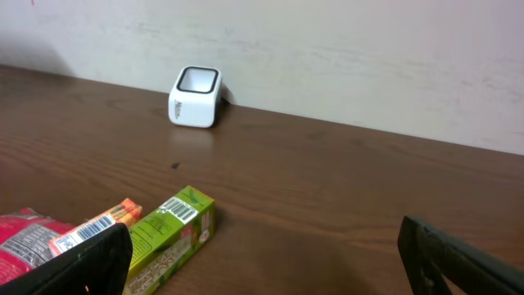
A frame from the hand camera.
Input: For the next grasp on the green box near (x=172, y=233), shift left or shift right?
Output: Left
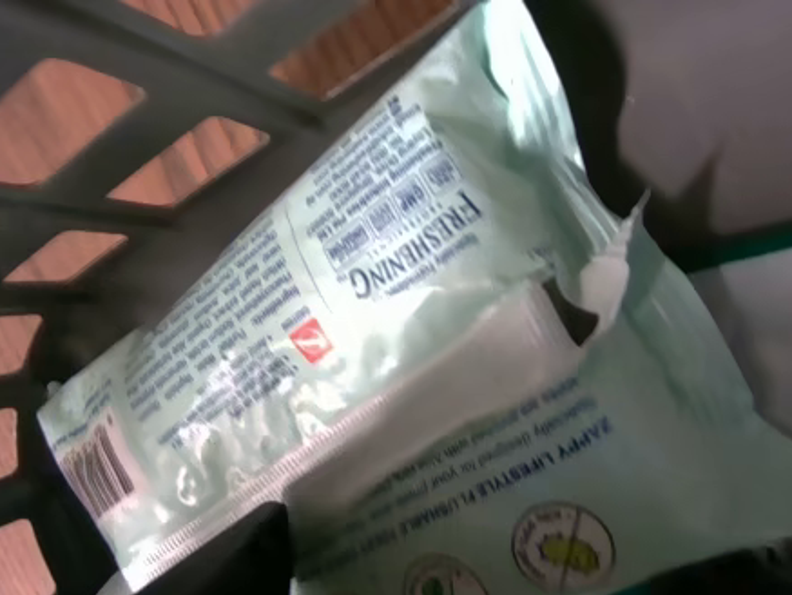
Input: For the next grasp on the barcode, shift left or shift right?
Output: Left
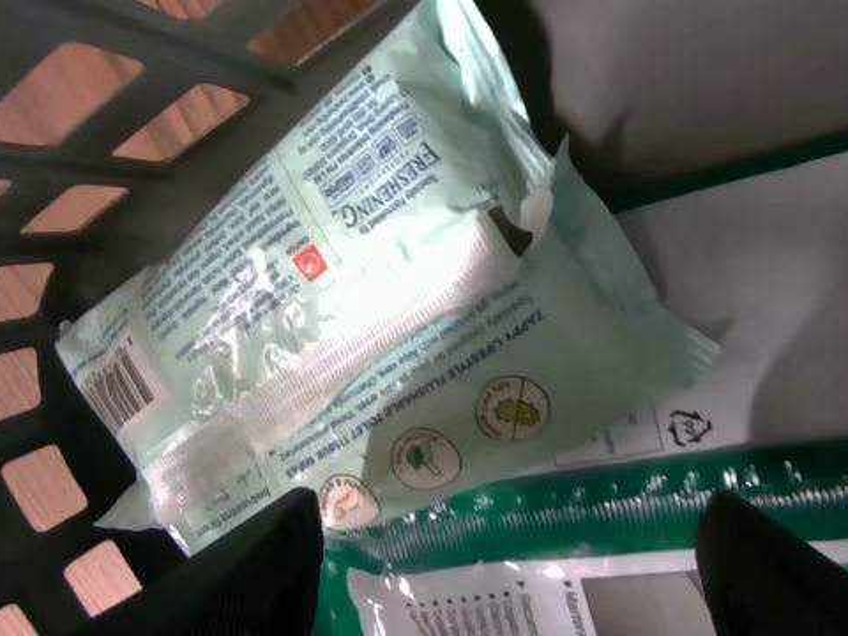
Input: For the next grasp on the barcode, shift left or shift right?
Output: Left
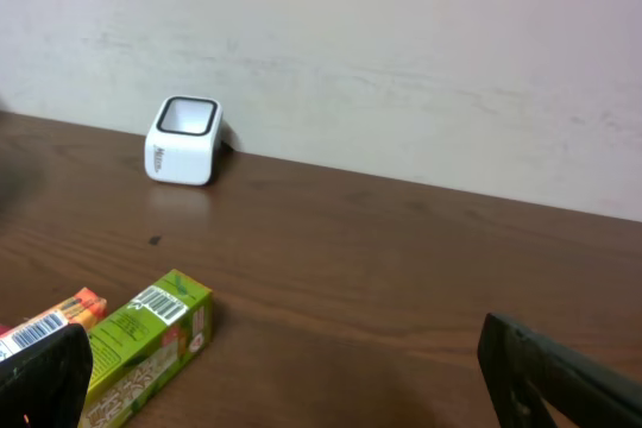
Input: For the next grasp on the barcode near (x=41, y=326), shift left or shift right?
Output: Left
